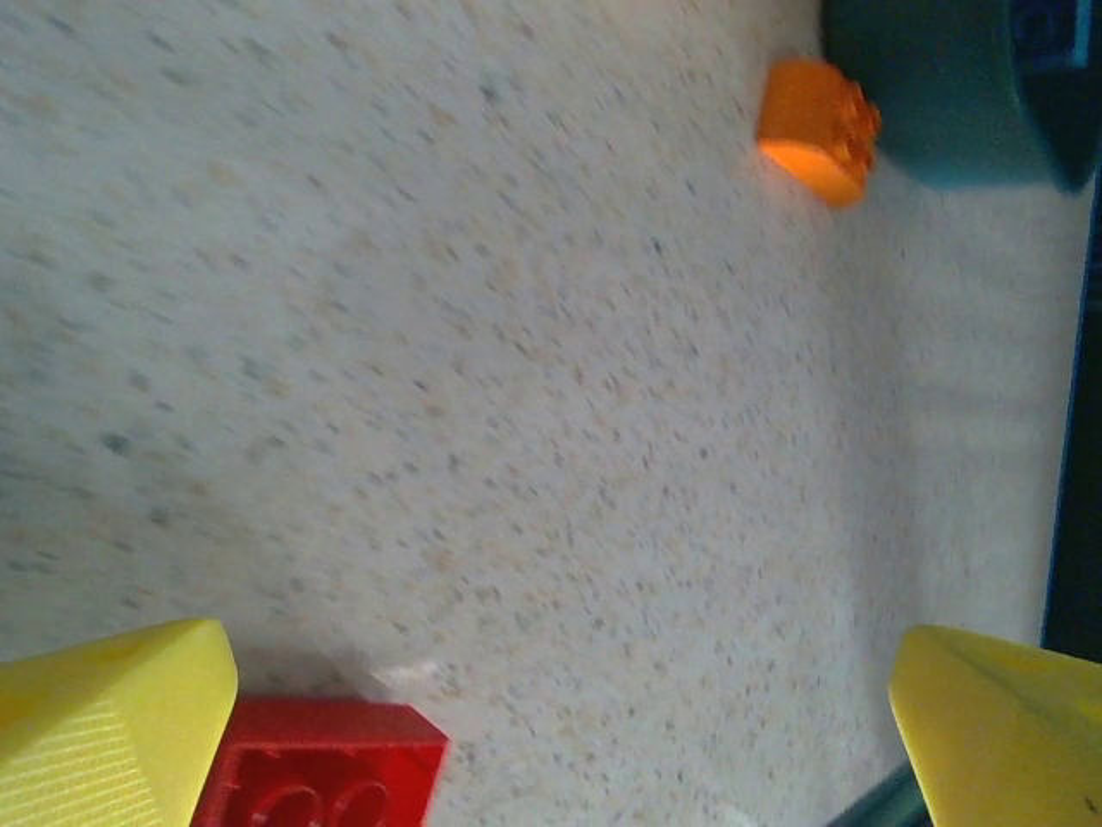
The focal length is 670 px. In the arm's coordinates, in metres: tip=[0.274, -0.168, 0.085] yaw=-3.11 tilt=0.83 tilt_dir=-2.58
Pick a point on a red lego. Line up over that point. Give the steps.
Red lego: at (303, 762)
Going straight down, the gripper lands at: (329, 545)
Offset right in the picture ≈ -0.014 m
Offset up in the picture ≈ -0.036 m
Picture right, in the arm's axes = (cos(yaw), sin(yaw)) = (cos(-3.11), sin(-3.11)) = (-1.000, -0.032)
Picture up, in the arm's axes = (-sin(yaw), cos(yaw)) = (0.032, -1.000)
Move = offset right × picture right + offset up × picture up = -0.014 × (-1.000, -0.032) + (-0.036) × (0.032, -1.000) = (0.013, 0.036) m
Goal = tip + move = (0.274, -0.168) + (0.013, 0.036) = (0.287, -0.132) m
Distance to move = √(0.013² + 0.036²) = 0.038 m
Lined up before the move (within 0.02 m)? 0.038 ≥ 0.02, so no
